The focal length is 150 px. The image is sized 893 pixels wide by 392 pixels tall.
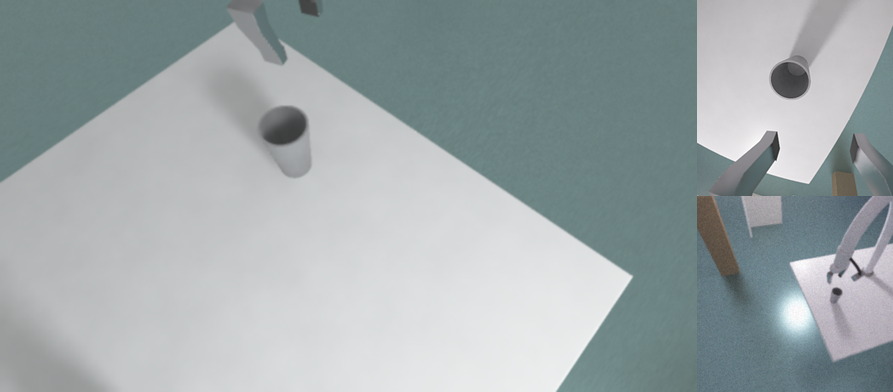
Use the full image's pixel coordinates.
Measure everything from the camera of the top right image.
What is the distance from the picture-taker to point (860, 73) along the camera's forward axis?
291mm

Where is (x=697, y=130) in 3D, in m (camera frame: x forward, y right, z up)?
(0.469, -0.373, -0.126)

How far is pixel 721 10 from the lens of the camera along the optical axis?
0.270 meters

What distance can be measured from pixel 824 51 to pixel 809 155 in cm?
30.5

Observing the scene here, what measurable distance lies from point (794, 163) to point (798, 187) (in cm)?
152.7

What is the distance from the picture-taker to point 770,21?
0.270 meters

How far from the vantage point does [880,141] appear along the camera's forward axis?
1152 millimetres

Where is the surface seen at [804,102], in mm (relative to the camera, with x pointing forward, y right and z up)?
(343, 21, -10)

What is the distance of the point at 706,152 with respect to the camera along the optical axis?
1642mm

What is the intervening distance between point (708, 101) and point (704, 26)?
209 mm

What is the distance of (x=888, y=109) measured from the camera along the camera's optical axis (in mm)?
998

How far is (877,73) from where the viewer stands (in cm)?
88.7

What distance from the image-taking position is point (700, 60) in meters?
0.335

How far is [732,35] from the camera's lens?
11.58 inches

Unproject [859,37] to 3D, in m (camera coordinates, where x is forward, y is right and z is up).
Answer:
(0.257, 0.127, 0.122)
